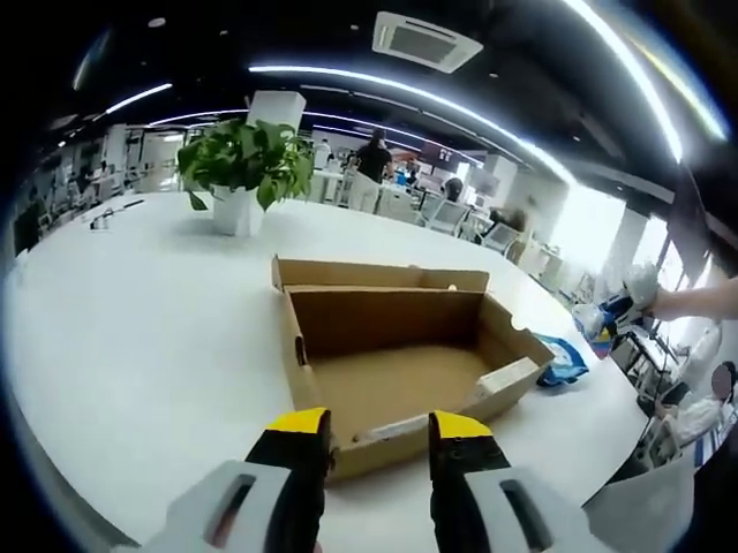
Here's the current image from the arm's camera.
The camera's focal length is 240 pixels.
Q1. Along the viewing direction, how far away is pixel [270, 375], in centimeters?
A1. The depth is 23.6 centimeters.

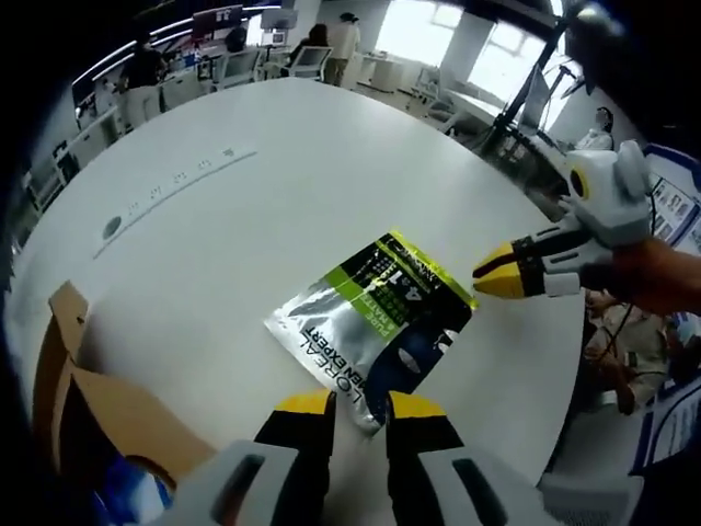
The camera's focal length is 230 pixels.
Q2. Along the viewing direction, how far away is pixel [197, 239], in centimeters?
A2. The depth is 19.0 centimeters.

